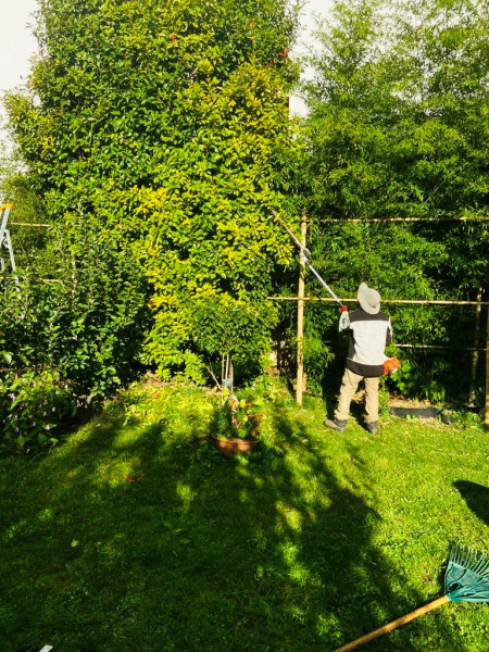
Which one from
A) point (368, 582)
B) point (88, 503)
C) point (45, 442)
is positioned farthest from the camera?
point (45, 442)

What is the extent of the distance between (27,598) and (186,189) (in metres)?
4.92

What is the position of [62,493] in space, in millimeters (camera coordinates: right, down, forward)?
(-1630, 1504, 3805)

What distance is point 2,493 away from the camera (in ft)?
12.4

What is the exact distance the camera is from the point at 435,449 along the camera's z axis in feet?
16.1

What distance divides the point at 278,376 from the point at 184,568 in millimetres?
4338

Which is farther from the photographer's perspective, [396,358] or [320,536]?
[396,358]

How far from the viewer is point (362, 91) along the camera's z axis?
577 cm

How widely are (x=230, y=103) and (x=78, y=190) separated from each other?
2.60 metres

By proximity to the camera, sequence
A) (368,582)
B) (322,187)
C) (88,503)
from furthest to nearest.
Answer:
(322,187) > (88,503) > (368,582)

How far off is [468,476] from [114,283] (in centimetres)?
455

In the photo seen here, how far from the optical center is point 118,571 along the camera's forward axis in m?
2.91

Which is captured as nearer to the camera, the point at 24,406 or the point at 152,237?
the point at 24,406

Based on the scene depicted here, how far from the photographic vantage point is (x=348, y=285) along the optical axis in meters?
5.81

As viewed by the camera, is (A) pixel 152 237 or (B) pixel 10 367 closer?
(B) pixel 10 367

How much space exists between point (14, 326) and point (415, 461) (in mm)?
4477

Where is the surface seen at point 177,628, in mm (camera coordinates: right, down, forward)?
(-389, 1760, 2471)

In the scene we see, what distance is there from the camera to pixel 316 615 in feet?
8.45

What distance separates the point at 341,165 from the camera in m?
5.61

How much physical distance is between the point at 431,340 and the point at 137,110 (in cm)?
526

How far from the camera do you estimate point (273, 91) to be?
5.85 m

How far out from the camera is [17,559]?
299 centimetres

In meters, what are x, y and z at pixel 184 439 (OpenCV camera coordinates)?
(-0.70, 1.31, 4.91)
